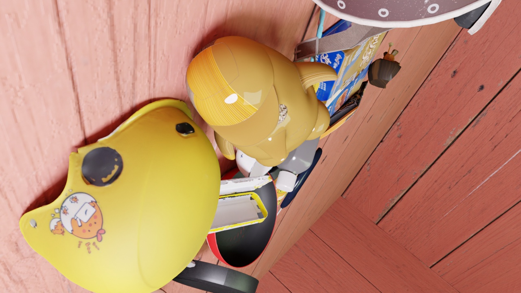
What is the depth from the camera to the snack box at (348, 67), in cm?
76.7
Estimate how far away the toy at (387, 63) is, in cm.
79.4
